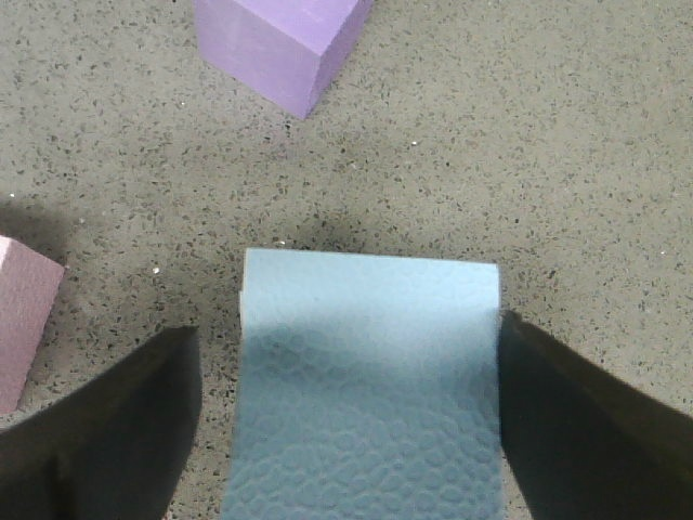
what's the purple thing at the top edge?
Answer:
a purple block
Checking: how far is the surface at (x=371, y=77) from the block @ (x=368, y=368), in centimetres? Leave out the unit.
Answer:
19.6
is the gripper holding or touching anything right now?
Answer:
The dark fingers are on either side of a light blue block, but it's not clear whether they're gripping it.
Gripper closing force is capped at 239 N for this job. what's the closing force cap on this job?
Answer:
The closing force cap is 239 N.
What distance is the block @ (x=368, y=368) from the camera at, in centimetres? Leave out the unit.
Answer:
11.2
Work out how far the surface at (x=168, y=146) is from the surface at (x=182, y=196). I need it in centimetres. Leave out the unit.
Answer:
2.5
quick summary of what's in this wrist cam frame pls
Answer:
Two blurry dark gripper fingers straddle a light blue block on a speckled grey surface, with a purple block and a pink block partly in view at the edges.
Along the viewing direction, how far away is the surface at (x=371, y=77), in centimetres? Leave out the unit.
Answer:
27.4
